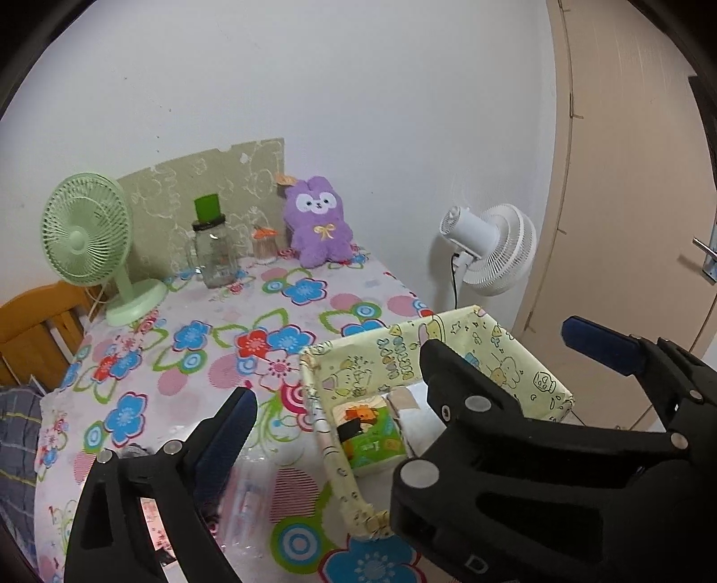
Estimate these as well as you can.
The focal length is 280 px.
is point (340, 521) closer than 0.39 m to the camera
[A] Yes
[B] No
[A]
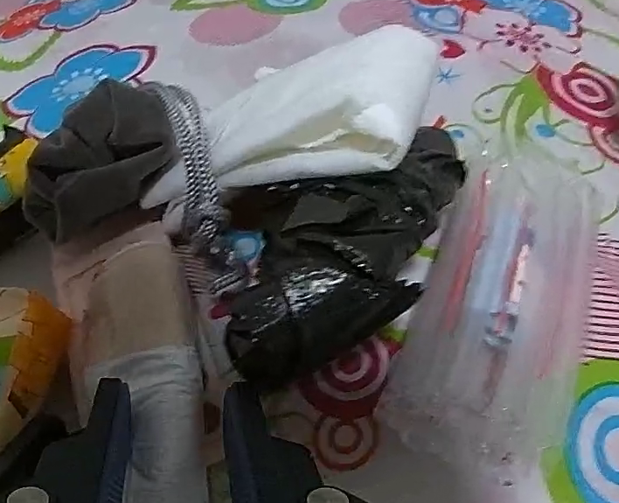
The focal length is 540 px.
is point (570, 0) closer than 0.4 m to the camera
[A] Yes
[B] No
[A]
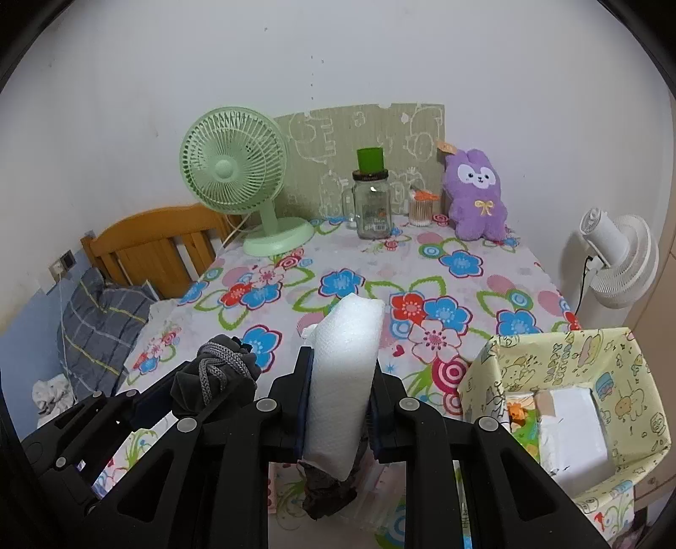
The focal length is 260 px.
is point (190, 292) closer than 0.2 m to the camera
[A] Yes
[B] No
[B]
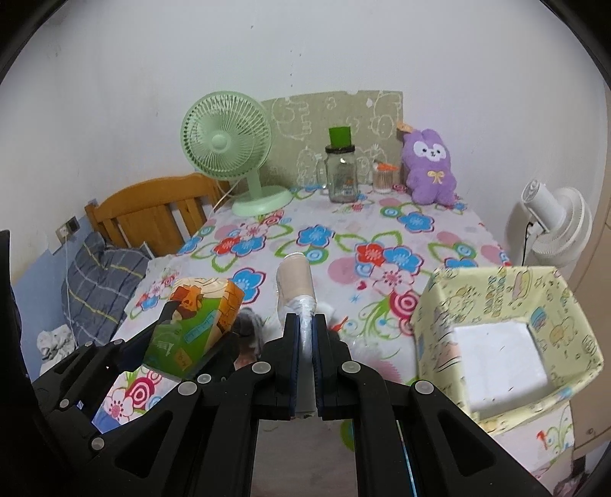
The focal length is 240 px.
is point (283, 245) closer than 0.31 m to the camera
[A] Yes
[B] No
[B]
